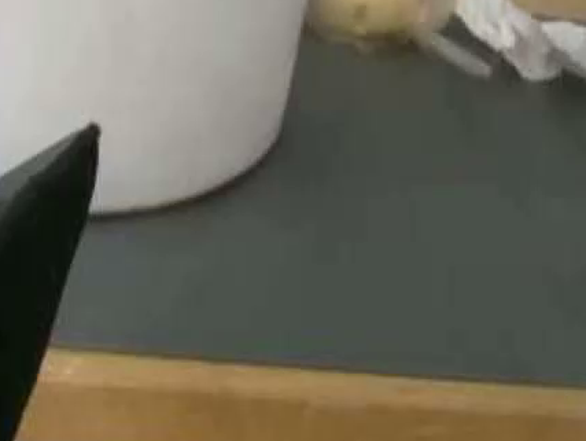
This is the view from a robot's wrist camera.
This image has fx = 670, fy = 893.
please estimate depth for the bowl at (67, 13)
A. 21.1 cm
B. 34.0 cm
A.

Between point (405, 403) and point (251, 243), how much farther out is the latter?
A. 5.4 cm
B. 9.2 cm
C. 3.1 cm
A.

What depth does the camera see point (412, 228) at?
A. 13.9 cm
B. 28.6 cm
B.

